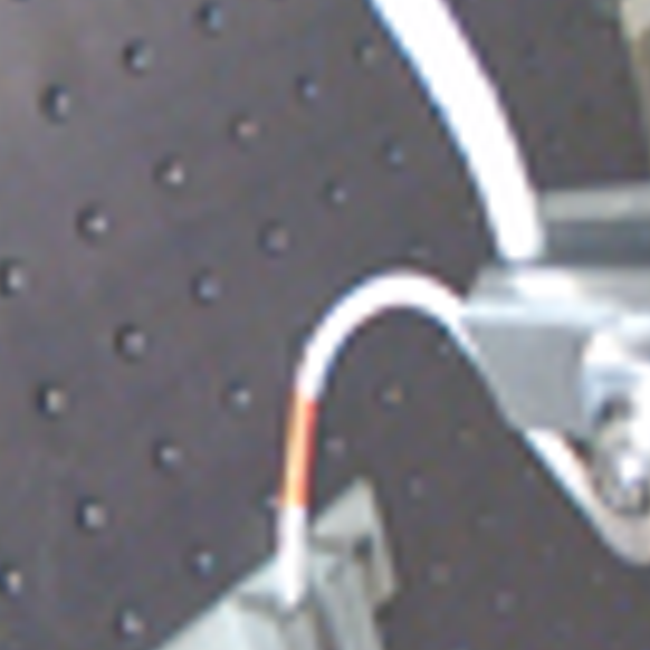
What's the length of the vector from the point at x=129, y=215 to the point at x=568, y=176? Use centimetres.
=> 17.8 cm
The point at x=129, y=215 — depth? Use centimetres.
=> 25.8 cm
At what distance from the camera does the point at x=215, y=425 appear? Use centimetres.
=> 27.5 cm
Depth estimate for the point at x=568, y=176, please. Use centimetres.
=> 36.6 cm
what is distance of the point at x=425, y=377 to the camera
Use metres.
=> 0.322 m
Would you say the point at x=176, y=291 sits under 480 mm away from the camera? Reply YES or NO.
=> YES
